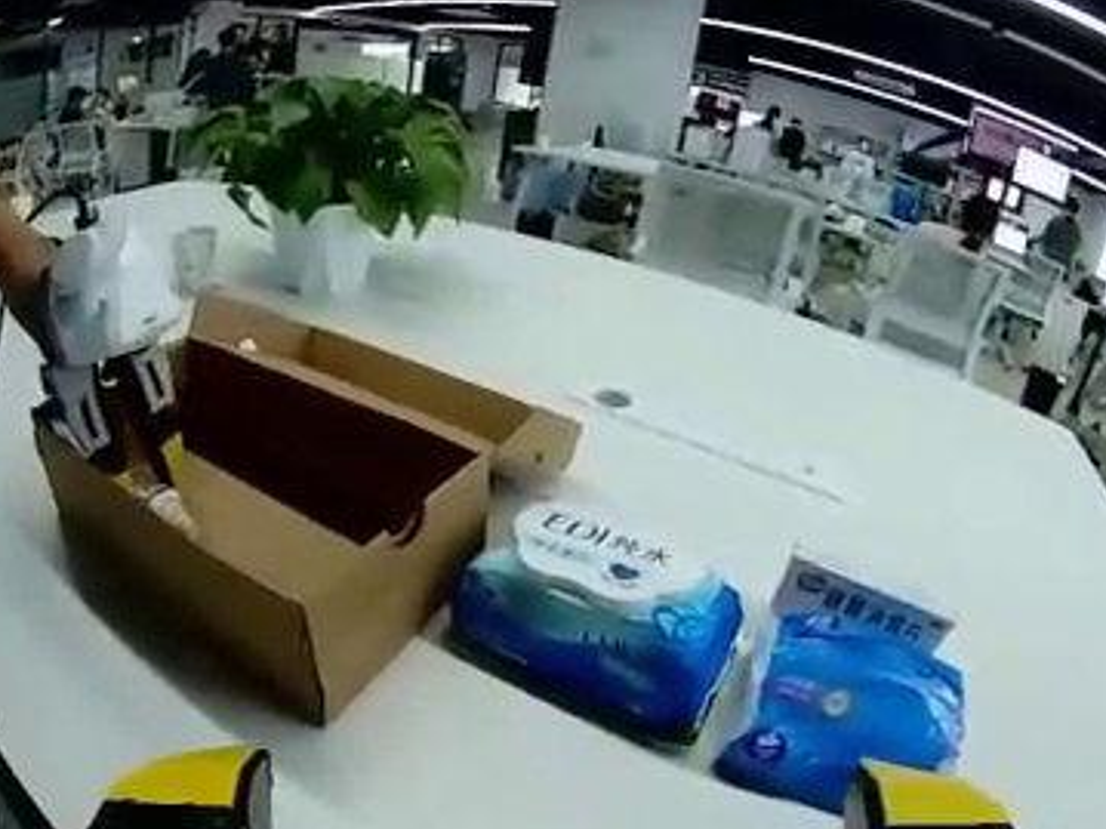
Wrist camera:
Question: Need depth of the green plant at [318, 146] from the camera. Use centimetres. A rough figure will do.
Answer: 68

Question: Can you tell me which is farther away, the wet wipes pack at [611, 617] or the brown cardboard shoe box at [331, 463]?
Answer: brown cardboard shoe box

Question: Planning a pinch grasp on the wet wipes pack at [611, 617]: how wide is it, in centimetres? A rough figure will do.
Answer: 14

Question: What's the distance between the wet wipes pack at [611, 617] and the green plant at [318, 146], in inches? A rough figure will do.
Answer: 26

